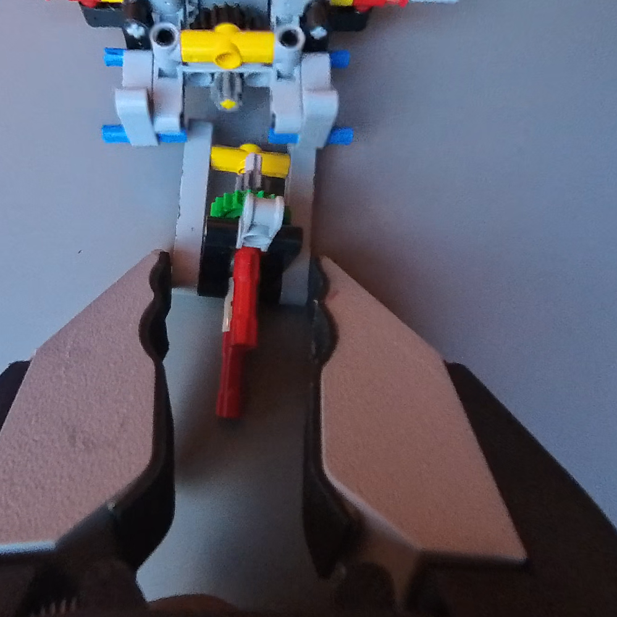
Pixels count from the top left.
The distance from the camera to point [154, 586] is 129 mm.
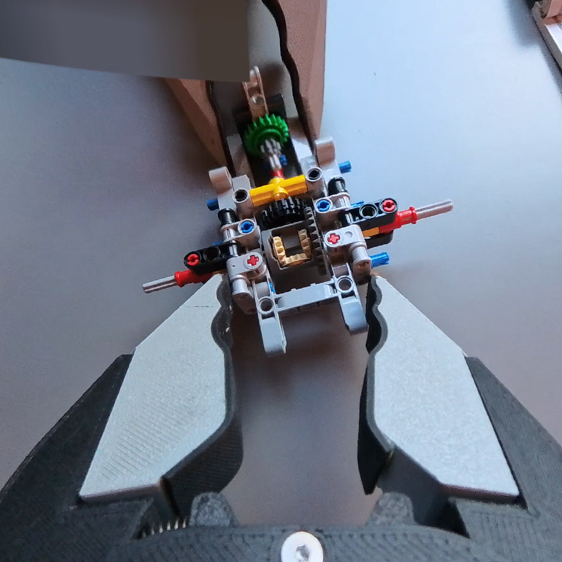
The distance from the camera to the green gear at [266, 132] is 169 mm.
